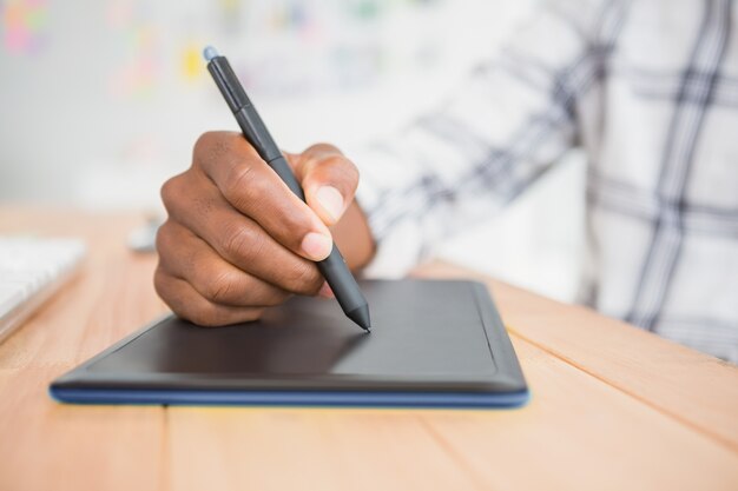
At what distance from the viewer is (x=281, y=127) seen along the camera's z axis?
2.87 metres

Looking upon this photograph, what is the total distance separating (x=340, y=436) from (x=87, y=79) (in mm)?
2753

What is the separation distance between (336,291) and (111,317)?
19 centimetres

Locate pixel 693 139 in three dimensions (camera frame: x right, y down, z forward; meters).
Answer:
(0.35, -0.11, 0.69)

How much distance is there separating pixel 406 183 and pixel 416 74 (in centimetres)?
240

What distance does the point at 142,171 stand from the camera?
8.75 ft

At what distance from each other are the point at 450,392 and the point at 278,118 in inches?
106

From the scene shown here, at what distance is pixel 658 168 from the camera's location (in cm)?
71

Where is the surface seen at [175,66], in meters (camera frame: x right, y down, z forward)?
(-0.81, -0.75, 2.72)

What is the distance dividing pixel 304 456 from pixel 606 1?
0.69 metres

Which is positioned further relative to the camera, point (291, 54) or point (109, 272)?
point (291, 54)

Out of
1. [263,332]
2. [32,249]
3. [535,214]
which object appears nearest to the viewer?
[263,332]

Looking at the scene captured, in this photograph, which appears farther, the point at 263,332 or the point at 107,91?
the point at 107,91

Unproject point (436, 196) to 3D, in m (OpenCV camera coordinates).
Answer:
(0.07, -0.05, 0.69)

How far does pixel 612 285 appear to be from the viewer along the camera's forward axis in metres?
0.71

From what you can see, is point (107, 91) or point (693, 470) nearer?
point (693, 470)

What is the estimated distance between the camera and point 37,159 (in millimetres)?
2678

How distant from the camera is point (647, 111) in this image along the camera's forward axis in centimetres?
72

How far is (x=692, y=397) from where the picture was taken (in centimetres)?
30

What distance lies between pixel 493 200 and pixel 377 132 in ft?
7.35

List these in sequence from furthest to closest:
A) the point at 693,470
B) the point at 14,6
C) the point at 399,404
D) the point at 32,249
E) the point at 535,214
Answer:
the point at 535,214, the point at 14,6, the point at 32,249, the point at 399,404, the point at 693,470

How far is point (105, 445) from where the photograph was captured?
0.25m

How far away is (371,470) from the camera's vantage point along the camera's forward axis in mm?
230
